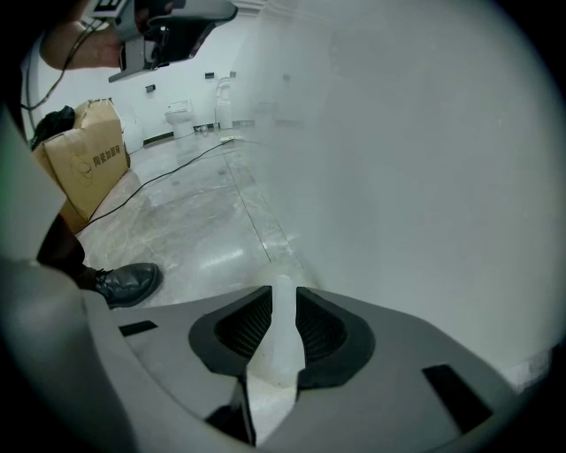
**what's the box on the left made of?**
brown cardboard

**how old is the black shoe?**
Can't tell the shoe's age from this photo.

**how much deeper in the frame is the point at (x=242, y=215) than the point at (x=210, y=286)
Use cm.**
15.8 cm

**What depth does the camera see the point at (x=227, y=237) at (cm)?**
34.0 cm

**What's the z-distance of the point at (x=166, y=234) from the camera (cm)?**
31.4 cm

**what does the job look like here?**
working on a large white surface

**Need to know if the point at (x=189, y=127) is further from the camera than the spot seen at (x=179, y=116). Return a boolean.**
True

